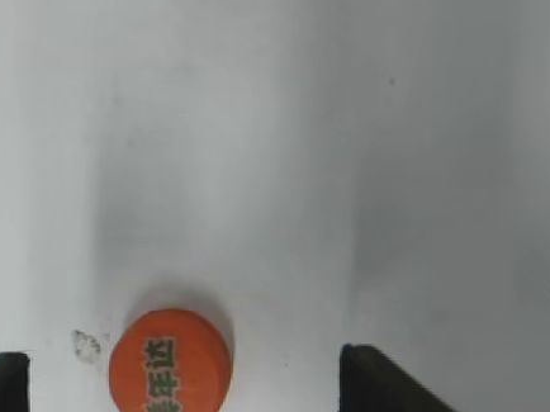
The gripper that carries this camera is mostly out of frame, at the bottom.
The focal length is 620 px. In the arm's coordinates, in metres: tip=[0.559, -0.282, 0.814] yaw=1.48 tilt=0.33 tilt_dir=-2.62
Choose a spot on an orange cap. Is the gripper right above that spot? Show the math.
Orange cap: at (170, 363)
Where the gripper would land: (201, 364)
Error right in the picture ≈ -0.007 m
Error up in the picture ≈ -0.001 m
Picture right, in the arm's axes = (cos(yaw), sin(yaw)) = (cos(1.48), sin(1.48)) = (0.091, 0.996)
Picture up, in the arm's axes = (-sin(yaw), cos(yaw)) = (-0.996, 0.091)
Move = error right × picture right + error up × picture up = -0.007 × (0.091, 0.996) + (-0.001) × (-0.996, 0.091) = (0.000, -0.007) m
Goal = tip + move = (0.559, -0.282) + (0.000, -0.007) = (0.559, -0.289) m
Distance to move = √(0.000² + (-0.007)²) = 0.007 m
Lined up (within 0.02 m)? 0.007 < 0.02, so yes
